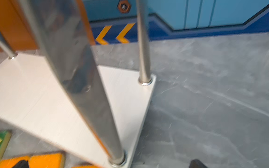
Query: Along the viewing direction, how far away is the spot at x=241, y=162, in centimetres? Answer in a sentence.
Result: The camera sees the spot at x=241, y=162 at a depth of 29.7 cm.
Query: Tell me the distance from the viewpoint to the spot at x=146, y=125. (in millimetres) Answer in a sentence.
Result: From the viewpoint of this photo, the spot at x=146, y=125 is 351 mm away.
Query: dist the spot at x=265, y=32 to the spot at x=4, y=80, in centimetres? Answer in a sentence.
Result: The spot at x=265, y=32 and the spot at x=4, y=80 are 79.0 cm apart.
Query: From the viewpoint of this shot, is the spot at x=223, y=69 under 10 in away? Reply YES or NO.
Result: NO.
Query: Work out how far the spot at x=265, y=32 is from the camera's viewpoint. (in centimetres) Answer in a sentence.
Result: The camera sees the spot at x=265, y=32 at a depth of 53.6 cm.
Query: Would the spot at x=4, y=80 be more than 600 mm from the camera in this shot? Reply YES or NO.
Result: NO.
